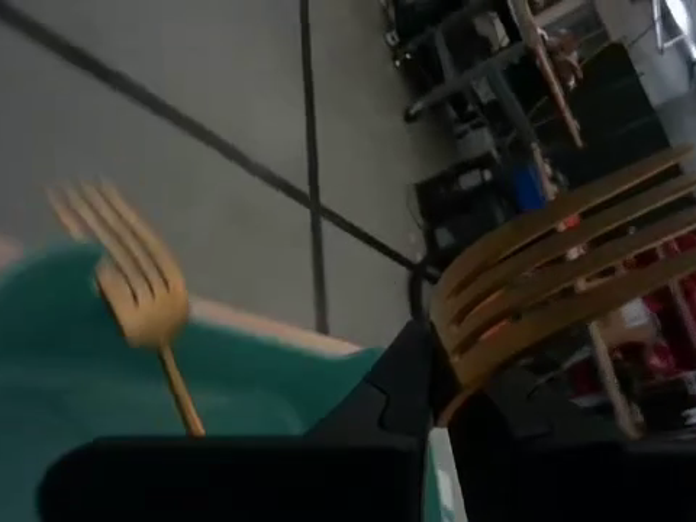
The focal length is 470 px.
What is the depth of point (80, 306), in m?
0.161
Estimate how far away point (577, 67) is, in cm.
338.9
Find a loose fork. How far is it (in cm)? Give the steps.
Location: (134, 283)
Edge pixels: (116, 320), (185, 283)
Apparent span = √((185 - 116)² + (320 - 283)²) = 78 px
Physical span ≈ 2.5 cm
Distance from the camera = focal length × physical span / apparent span = 470 × 2.5 / 78 = 15.1 cm
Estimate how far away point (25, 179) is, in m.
1.008
